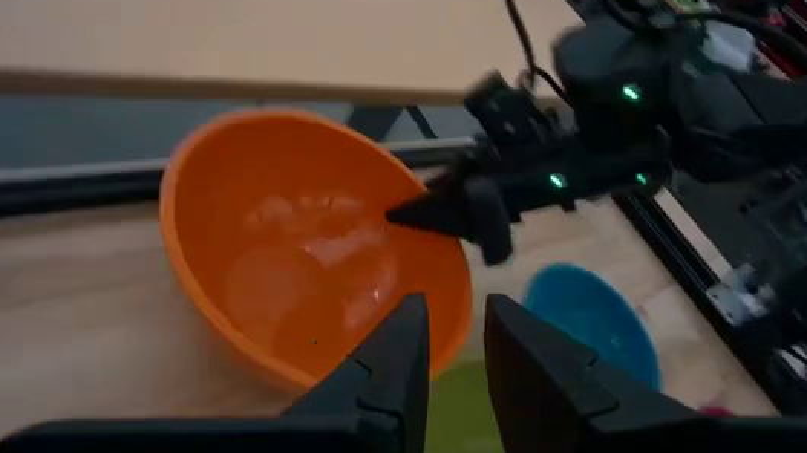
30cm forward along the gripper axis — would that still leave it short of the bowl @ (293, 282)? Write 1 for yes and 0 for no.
0
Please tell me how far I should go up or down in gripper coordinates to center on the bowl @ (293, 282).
down: 11.5cm
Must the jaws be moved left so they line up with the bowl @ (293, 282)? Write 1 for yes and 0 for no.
1
